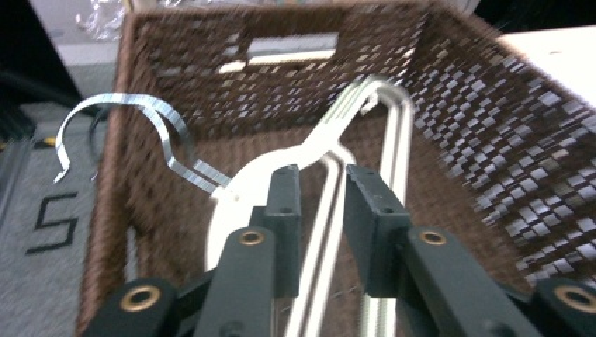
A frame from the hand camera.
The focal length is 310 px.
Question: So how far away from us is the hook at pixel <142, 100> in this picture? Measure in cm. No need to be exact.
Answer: 19 centimetres

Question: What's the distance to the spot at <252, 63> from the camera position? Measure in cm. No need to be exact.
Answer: 26 centimetres

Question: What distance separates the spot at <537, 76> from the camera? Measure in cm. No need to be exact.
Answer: 20 centimetres

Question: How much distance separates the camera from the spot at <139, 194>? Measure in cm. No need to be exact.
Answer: 16 centimetres

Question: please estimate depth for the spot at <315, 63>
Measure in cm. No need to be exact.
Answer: 28 centimetres

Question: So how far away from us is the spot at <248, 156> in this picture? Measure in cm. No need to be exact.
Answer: 28 centimetres

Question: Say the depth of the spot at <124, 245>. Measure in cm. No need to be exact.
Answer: 13 centimetres

